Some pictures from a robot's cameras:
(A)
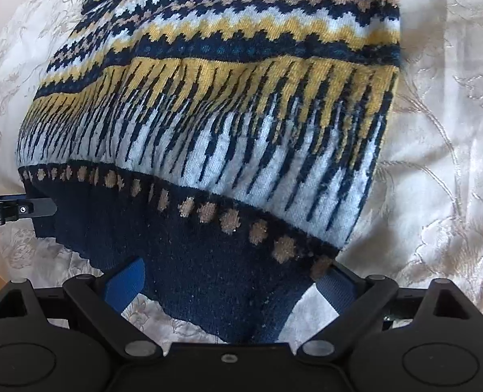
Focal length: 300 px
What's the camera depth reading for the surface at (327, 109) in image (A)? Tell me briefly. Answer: Approximately 0.13 metres.
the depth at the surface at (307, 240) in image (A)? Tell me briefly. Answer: Roughly 0.13 metres.
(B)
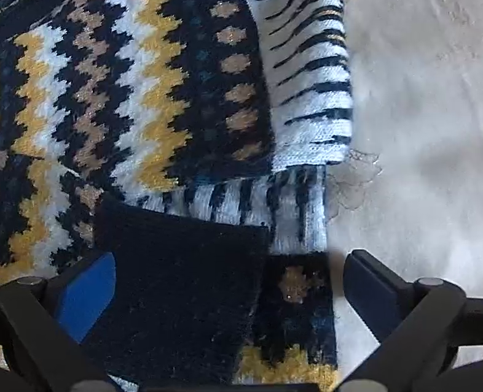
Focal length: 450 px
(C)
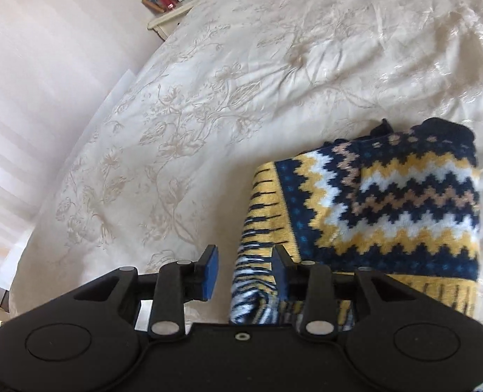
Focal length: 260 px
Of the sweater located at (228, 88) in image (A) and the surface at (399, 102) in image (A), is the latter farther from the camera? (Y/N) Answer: N
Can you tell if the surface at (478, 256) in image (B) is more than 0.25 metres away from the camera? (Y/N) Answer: N
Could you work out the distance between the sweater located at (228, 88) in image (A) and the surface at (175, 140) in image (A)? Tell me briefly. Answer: Somewhere around 0.04 metres.
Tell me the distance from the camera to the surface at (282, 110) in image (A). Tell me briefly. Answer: Roughly 0.14 metres.
